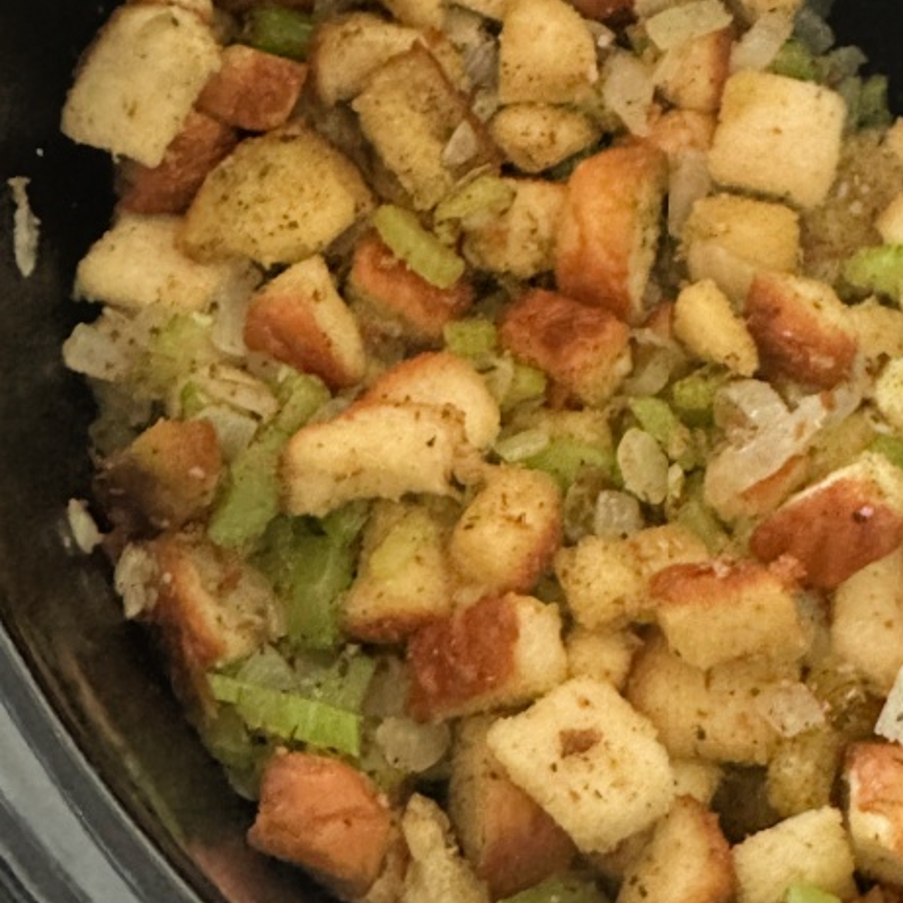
Input: How much jaw opening does the bread cube @ [276, 200] require? [centimetres] Just the number.
Output: 1.7
Input: Tell me the actual length of the green celery piece @ [292, 716]. [centimetres] Just the number.
Output: 2.1
Input: Depth to the bread cube @ [276, 200], please. [centimetres] Just the number.
Output: 31.9
